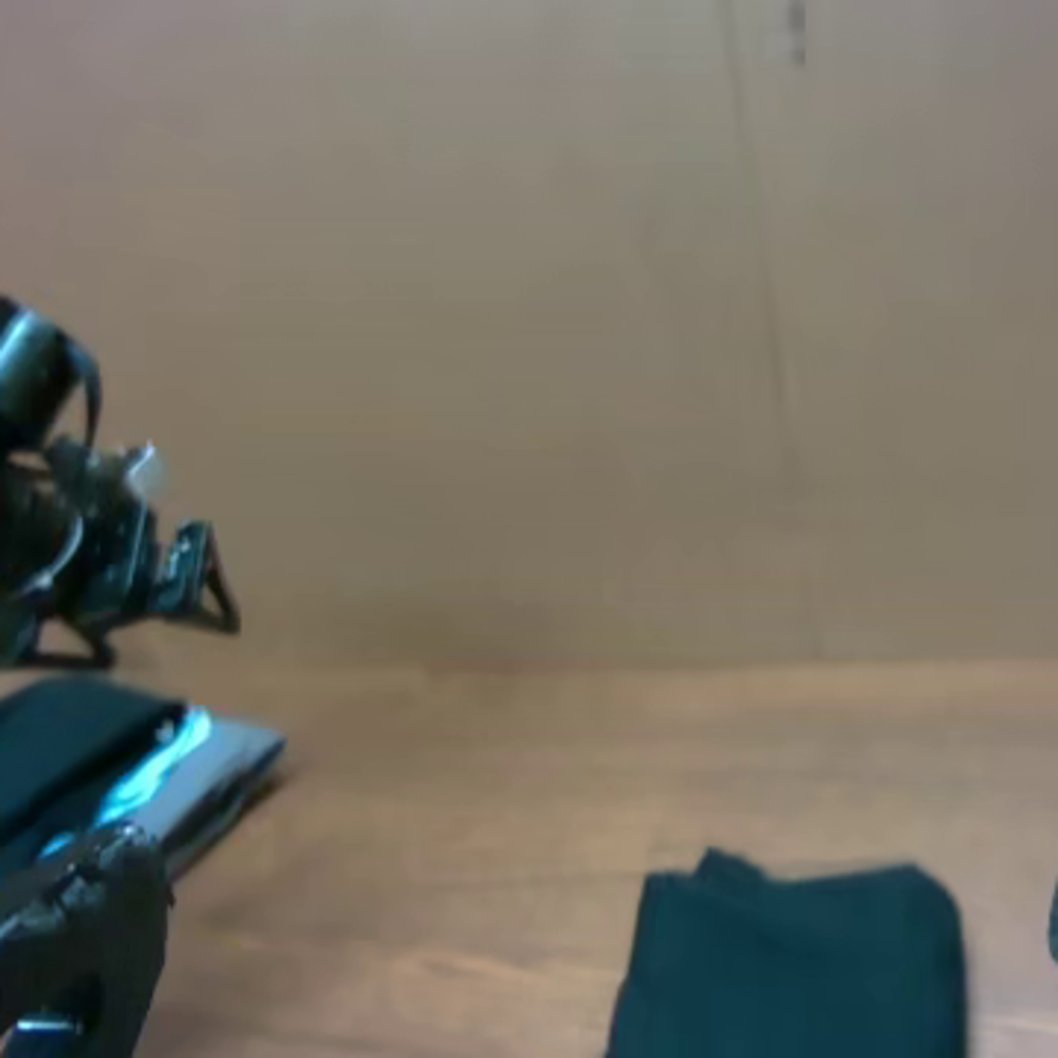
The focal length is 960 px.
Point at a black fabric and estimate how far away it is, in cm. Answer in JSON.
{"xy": [783, 968], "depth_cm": 54.9}
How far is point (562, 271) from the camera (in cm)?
80.6
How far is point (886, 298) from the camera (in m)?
0.75
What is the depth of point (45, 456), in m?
0.57
